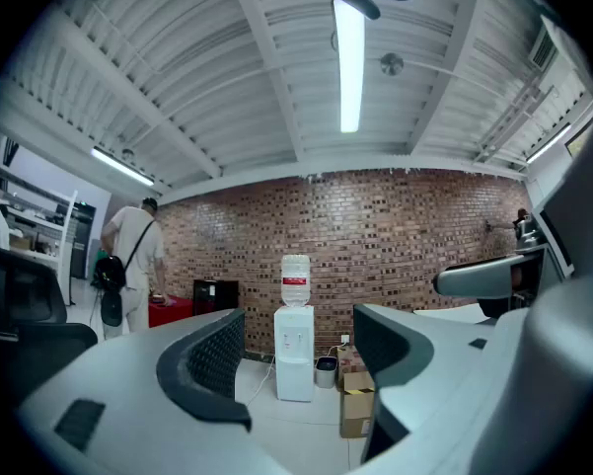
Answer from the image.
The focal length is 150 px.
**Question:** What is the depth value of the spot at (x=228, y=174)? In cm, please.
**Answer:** 236.8 centimetres

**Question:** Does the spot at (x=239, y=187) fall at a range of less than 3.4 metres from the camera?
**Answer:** yep

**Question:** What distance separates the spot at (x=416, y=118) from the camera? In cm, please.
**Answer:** 131.3 centimetres

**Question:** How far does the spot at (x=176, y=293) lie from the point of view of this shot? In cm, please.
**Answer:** 200.7 centimetres

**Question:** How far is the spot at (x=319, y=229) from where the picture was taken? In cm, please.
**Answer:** 178.3 centimetres

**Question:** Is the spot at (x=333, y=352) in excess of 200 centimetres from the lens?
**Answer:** nope

